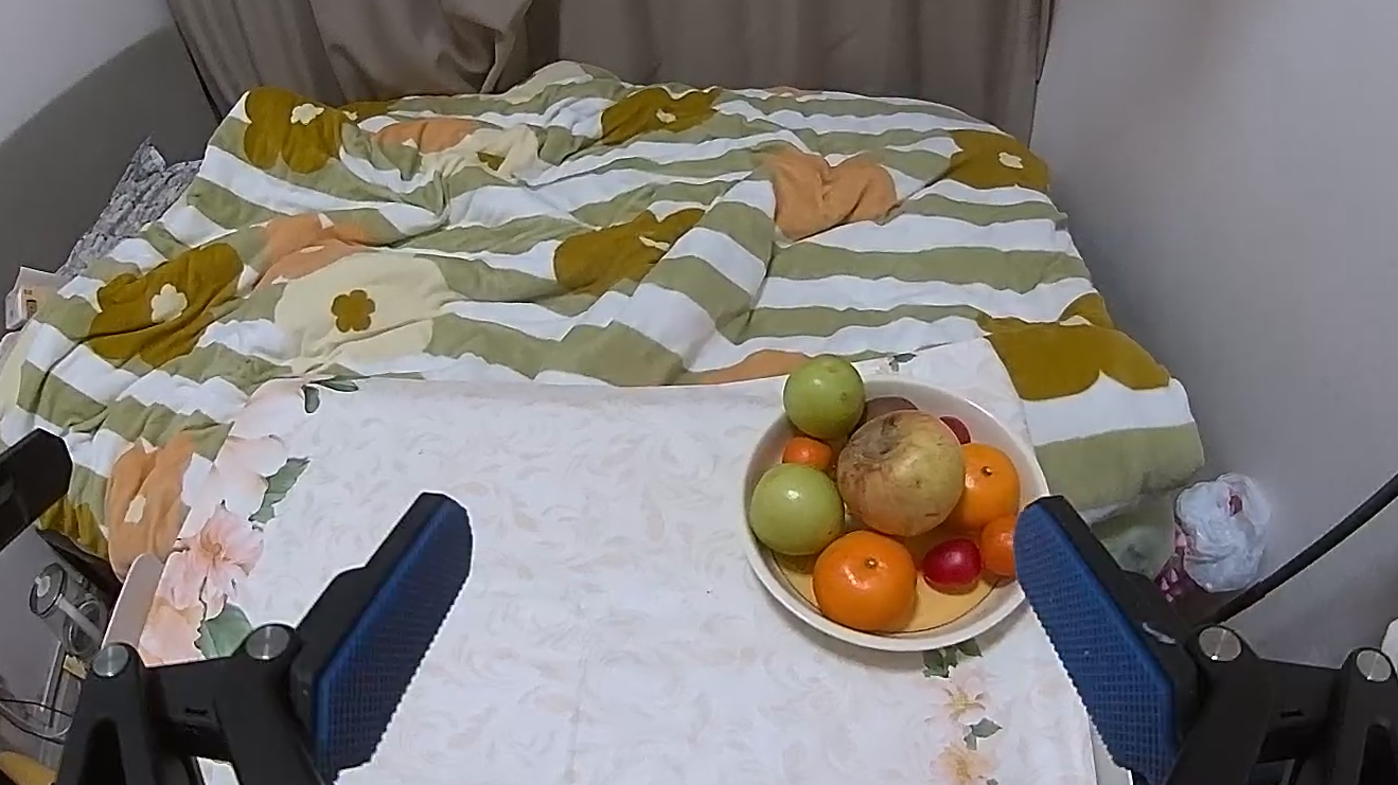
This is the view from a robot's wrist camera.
[request] Suppose the image is mirrored so that its left and right trade places. Is the red apple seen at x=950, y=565 then on the left or right side?
[reply] left
[request] In standard image coordinates, where y grows downward, which of the red apple or the green fruit seen at x=827, y=392 has the larger y value?
[reply] the red apple
[request] If the red apple were pushed to the left in the image, would it end up nearer the photo's centre?
[reply] yes
